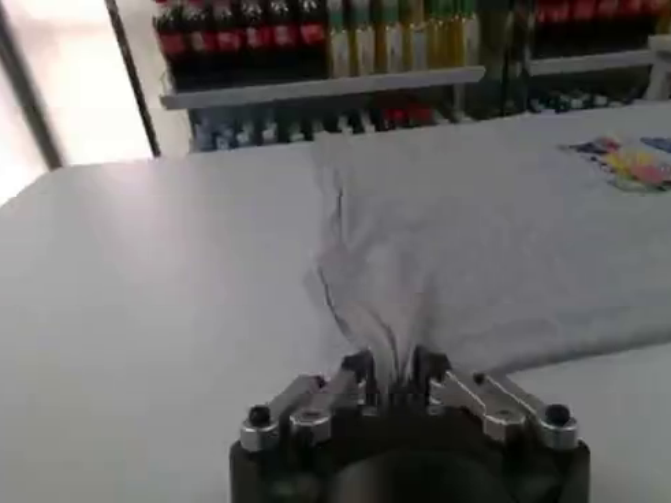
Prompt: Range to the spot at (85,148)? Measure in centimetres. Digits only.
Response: 198.7

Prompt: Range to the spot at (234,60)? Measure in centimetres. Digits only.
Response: 120.3

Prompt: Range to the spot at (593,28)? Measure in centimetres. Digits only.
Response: 126.2

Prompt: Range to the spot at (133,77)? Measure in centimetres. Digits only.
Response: 112.8

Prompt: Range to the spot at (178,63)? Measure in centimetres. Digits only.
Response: 118.5

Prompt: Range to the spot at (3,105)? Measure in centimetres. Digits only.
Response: 187.9

